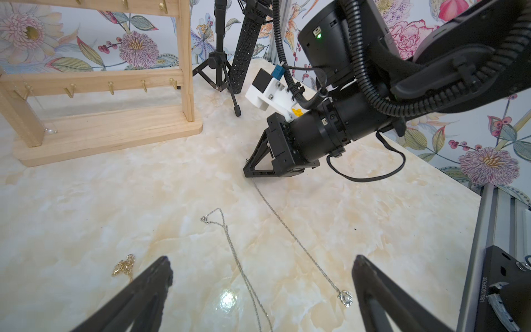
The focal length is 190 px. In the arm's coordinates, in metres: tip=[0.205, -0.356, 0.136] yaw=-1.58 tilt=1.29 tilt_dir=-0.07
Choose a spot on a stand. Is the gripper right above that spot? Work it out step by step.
Stand: pixel (100, 86)
Spot straight below the gripper: (237, 317)
Error right in the picture ≈ -0.217 m
Error up in the picture ≈ 0.217 m
Picture right, in the arm's axes = (cos(yaw), sin(yaw)) = (cos(-1.58), sin(-1.58)) = (-0.009, -1.000)
Picture up, in the arm's axes = (-sin(yaw), cos(yaw)) = (1.000, -0.009)
Move = error right × picture right + error up × picture up = -0.217 × (-0.009, -1.000) + 0.217 × (1.000, -0.009) = (0.219, 0.215) m
New position = tip + move = (0.205, -0.356) + (0.219, 0.215) = (0.424, -0.141) m
Distance to move = √(0.219² + 0.215²) = 0.307 m
Lined up (within 0.02 m)? 0.307 ≥ 0.02, so no
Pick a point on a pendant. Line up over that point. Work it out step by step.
Pendant: pixel (344, 297)
Spot straight below the gripper: (237, 317)
Error right in the picture ≈ 0.119 m
Error up in the picture ≈ 0.019 m
Picture right, in the arm's axes = (cos(yaw), sin(yaw)) = (cos(-1.58), sin(-1.58)) = (-0.009, -1.000)
Picture up, in the arm's axes = (-sin(yaw), cos(yaw)) = (1.000, -0.009)
Move = error right × picture right + error up × picture up = 0.119 × (-0.009, -1.000) + 0.019 × (1.000, -0.009) = (0.018, -0.119) m
New position = tip + move = (0.205, -0.356) + (0.018, -0.119) = (0.223, -0.475) m
Distance to move = √(0.018² + (-0.119)²) = 0.120 m
Lined up to begin with (within 0.02 m)? 0.120 ≥ 0.02, so no
